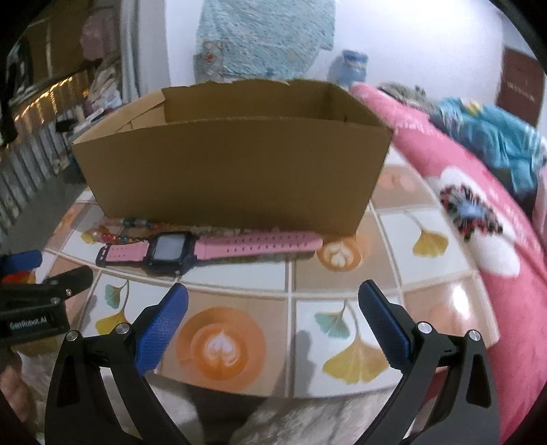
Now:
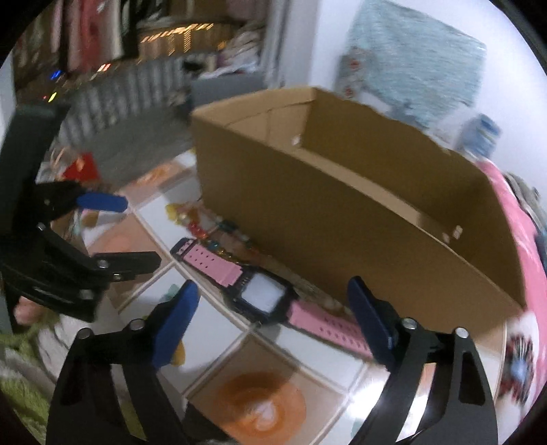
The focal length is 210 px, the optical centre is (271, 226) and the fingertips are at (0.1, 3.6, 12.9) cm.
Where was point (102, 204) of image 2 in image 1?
[32, 261]
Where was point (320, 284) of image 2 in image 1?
[216, 223]
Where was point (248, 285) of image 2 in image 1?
[155, 248]
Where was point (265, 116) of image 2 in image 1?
[128, 126]
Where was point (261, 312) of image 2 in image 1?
[172, 261]
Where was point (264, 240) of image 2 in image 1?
[161, 216]
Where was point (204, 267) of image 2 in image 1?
[122, 257]
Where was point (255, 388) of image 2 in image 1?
[202, 328]
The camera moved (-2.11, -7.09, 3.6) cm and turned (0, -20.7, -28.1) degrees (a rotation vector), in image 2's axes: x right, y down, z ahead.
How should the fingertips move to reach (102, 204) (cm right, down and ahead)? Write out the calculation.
In image 1: (32, 261)
Lens distortion: too large to triangulate
Depth by eye ≈ 17.4 cm
Right of the camera ≈ -18.5 cm
Down from the camera ≈ -2.3 cm
Offset = (right, down, depth) - fingertips = (-18.5, -2.3, 17.4) - (0.1, 3.6, 12.9) = (-18.6, -5.9, 4.5) cm
Would the fingertips close on that exact spot? no
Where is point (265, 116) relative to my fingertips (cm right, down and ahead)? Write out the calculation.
In image 1: (128, 126)
Lens distortion: too large to triangulate
Depth by eye ≈ 25.2 cm
Right of the camera ≈ -0.8 cm
Down from the camera ≈ -14.6 cm
Offset = (right, down, depth) - fingertips = (-0.8, -14.6, 25.2) - (0.1, 3.6, 12.9) = (-0.9, -18.2, 12.3) cm
Would the fingertips close on that exact spot? no
